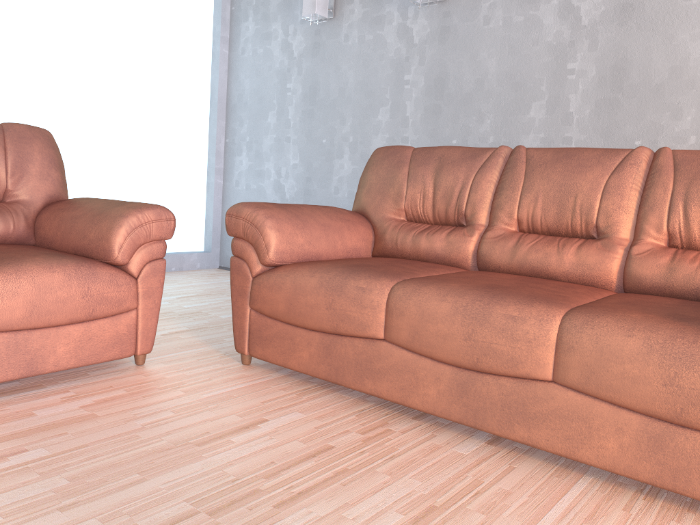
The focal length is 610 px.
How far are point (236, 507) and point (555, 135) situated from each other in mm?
2718

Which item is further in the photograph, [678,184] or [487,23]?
[487,23]

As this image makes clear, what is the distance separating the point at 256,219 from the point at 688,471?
1596mm

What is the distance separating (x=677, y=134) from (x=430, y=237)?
1443 mm

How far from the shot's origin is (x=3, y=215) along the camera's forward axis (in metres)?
2.34

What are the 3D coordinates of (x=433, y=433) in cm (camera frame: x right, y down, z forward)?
(26, 53, 187)

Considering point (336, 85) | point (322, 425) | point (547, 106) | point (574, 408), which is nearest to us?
point (574, 408)

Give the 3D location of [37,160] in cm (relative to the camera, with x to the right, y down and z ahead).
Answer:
(-132, -43, 256)

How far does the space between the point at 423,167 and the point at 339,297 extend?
0.93m

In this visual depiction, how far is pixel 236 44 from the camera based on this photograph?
4875mm

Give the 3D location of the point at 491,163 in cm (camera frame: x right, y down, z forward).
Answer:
(59, -42, 255)

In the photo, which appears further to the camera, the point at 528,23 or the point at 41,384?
the point at 528,23

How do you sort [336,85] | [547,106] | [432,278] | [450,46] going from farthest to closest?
1. [336,85]
2. [450,46]
3. [547,106]
4. [432,278]

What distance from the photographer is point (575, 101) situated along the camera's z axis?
10.7ft

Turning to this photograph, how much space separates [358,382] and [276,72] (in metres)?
3.22

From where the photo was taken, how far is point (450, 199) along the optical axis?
2596 millimetres

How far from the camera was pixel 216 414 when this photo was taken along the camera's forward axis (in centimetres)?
191

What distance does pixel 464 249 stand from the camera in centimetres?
244

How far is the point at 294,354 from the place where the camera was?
2235 mm

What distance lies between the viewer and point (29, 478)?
4.72 feet

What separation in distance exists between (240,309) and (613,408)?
1407 millimetres

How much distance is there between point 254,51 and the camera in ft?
15.6

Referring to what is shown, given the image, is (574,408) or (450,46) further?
(450,46)
